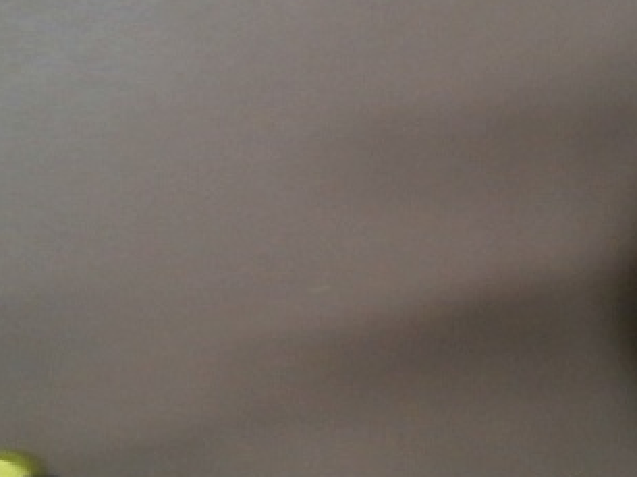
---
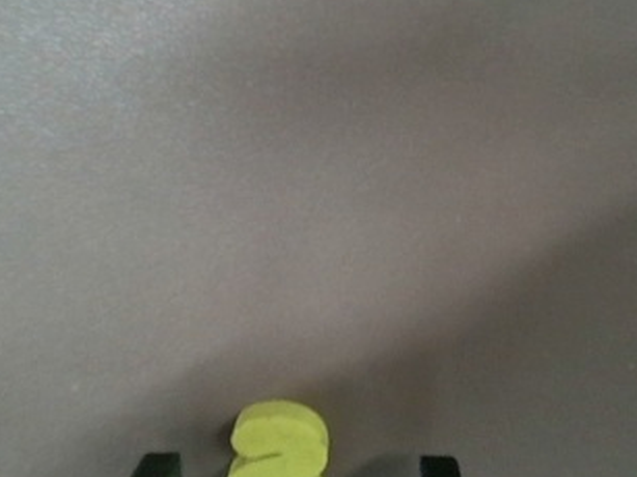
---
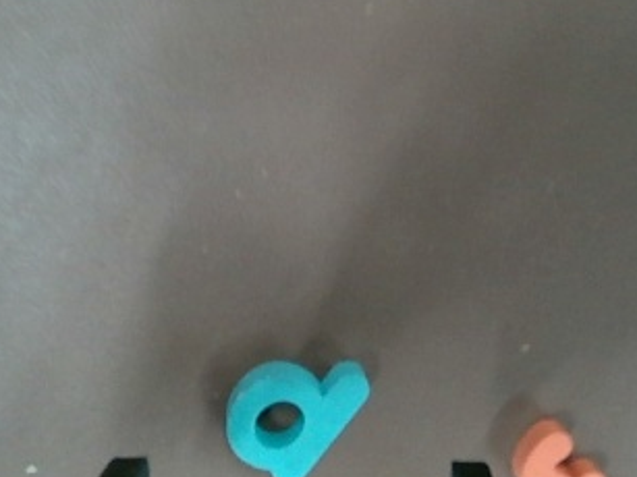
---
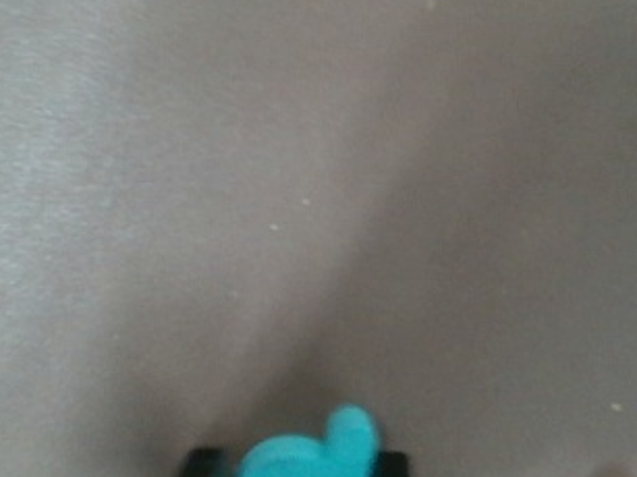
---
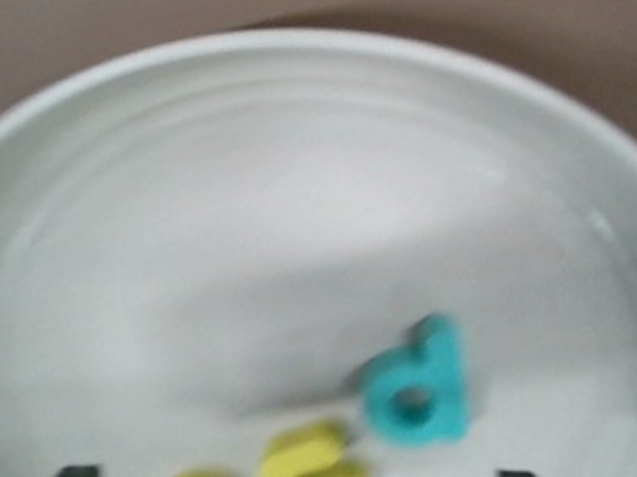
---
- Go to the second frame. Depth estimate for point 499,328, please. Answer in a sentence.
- It's about 160 millimeters away.
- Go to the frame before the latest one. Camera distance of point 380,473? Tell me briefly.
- About 147 millimeters from the camera.
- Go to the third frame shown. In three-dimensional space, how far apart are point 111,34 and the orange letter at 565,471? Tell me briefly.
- Looks like 147 millimeters.
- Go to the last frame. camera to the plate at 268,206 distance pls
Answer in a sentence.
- It's roughly 176 millimeters from the lens.
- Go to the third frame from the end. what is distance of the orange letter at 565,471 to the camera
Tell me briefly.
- Roughly 195 millimeters from the viewpoint.
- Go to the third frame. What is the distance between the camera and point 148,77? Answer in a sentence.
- I'd say 175 millimeters.
